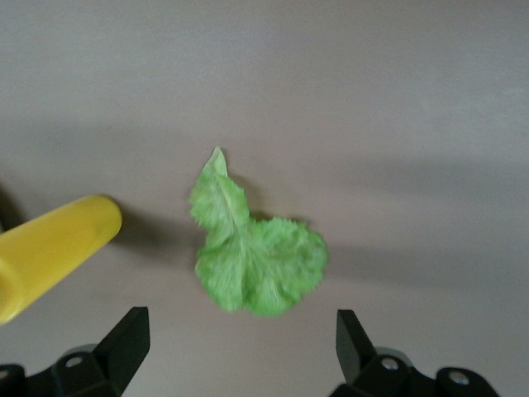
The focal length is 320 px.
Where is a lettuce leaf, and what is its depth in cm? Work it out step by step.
Pixel: (248, 252)
Edge pixels: (189, 201), (301, 298)
Apparent size = sqrt((301 - 189)^2 + (298 - 201)^2) = 148 px
True size: about 14.6 cm
Depth = focal length * true size / apparent size = 320 * 14.6 / 148 = 31.6 cm
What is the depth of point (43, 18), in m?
0.273
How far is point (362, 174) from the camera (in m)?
0.291
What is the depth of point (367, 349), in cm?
11.5
